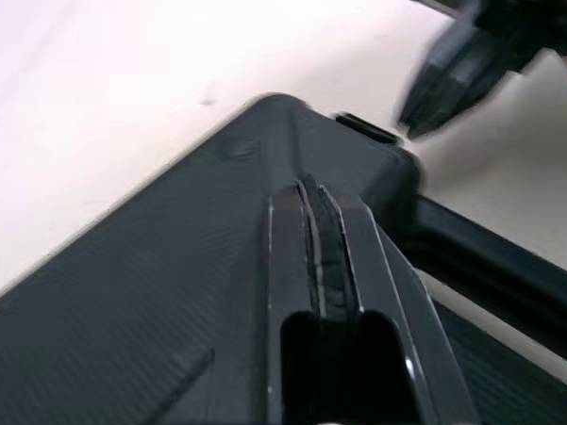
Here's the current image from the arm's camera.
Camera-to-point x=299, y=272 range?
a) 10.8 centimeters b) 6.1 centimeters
b) 6.1 centimeters
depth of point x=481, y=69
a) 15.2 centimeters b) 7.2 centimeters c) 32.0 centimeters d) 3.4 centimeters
a) 15.2 centimeters
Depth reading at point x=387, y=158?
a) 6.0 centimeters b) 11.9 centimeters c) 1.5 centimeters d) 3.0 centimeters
b) 11.9 centimeters
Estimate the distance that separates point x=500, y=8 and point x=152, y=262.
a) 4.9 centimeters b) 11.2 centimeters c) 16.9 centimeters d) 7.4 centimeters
c) 16.9 centimeters
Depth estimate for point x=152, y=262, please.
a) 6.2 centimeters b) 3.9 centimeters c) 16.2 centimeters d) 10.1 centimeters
d) 10.1 centimeters
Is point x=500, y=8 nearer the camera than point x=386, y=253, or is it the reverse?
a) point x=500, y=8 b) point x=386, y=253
b) point x=386, y=253
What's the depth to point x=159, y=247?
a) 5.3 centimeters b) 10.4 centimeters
b) 10.4 centimeters
